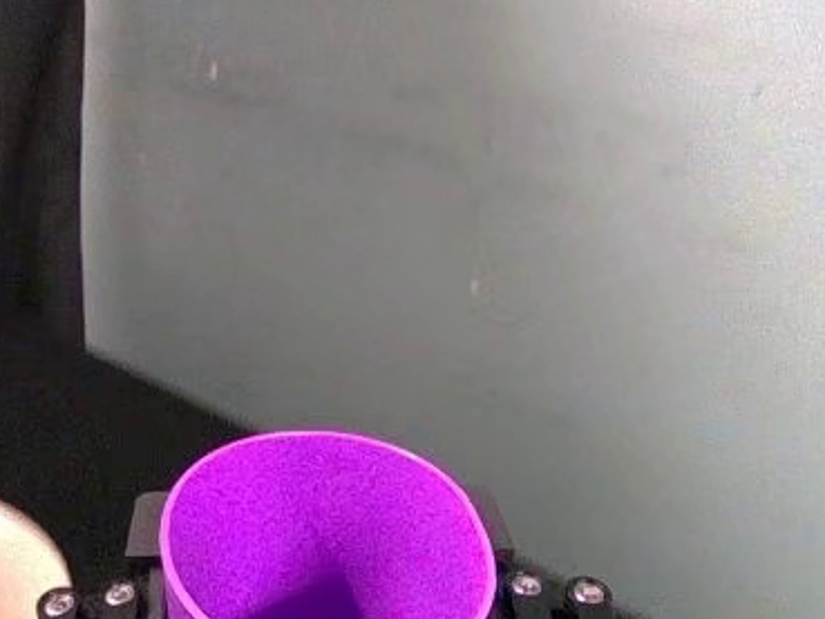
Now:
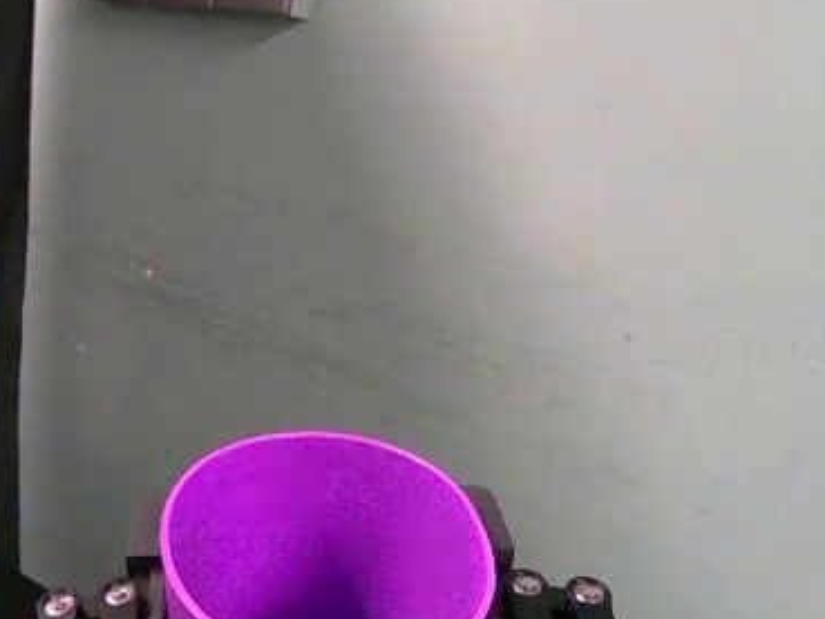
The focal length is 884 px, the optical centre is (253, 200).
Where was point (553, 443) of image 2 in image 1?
[663, 218]
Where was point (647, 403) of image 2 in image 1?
[776, 164]
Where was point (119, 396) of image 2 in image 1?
[184, 205]
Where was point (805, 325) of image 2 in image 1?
out of view
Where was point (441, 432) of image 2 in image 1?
[535, 215]
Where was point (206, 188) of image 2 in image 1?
out of view
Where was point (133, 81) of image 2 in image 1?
out of view
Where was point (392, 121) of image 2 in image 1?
out of view
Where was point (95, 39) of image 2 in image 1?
out of view
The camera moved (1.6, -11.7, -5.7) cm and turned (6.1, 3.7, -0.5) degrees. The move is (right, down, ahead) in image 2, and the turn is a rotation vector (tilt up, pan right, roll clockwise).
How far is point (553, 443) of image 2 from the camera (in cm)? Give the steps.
In image 1: (663, 218)
Lens distortion: small
With the camera's turn undone = (663, 218) rotated by (-6.1, -3.7, 0.5) degrees = (598, 314)
Disparity in y = 314 - 443 = -129 px
Pixels from centre = 314 - 200 = 114 px
Depth = (focal length * move down - pixels from centre * move ahead) / disparity = (884 * (-11.7) - 114 * (-5.7)) / (-129) = (-10342.8 - (-649.8)) / (-129) = -9693 / (-129) = 75.1 cm
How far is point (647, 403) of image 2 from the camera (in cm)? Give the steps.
In image 1: (776, 164)
Lens distortion: small
With the camera's turn undone = (776, 164) rotated by (-6.1, -3.7, 0.5) degrees = (702, 262)
Disparity in y = 262 - 403 = -141 px
Pixels from centre = 262 - 200 = 62 px
Depth = (focal length * move down - pixels from centre * move ahead) / disparity = (884 * (-11.7) - 62 * (-5.7)) / (-141) = (-10342.8 - (-353.4)) / (-141) = -9989.4 / (-141) = 70.8 cm
